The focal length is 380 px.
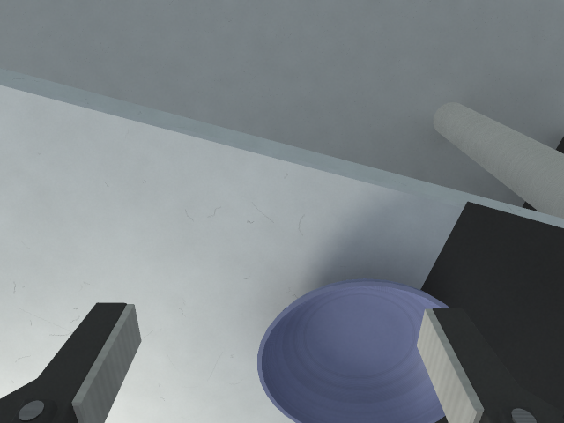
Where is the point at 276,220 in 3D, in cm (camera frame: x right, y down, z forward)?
(-0.4, 0.6, 23.9)

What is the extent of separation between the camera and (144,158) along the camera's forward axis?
0.745 feet

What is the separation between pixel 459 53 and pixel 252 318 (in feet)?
3.207

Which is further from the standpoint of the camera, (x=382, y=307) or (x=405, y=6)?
(x=405, y=6)

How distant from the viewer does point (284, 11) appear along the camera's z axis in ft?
3.166

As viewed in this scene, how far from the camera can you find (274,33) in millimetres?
989

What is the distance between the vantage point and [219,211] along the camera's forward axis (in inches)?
9.39

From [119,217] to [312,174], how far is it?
12.6 centimetres

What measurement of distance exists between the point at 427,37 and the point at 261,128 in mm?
491

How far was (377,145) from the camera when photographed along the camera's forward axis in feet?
3.590

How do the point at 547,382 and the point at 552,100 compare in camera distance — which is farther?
the point at 552,100

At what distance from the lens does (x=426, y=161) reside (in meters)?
1.104

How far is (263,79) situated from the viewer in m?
1.039

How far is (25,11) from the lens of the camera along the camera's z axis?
3.304ft

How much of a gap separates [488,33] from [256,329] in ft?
3.323

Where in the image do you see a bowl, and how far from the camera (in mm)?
(351, 355), 276 mm

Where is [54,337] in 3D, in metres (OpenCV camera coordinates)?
(-0.175, 0.097, 0.294)

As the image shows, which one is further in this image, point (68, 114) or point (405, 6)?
point (405, 6)
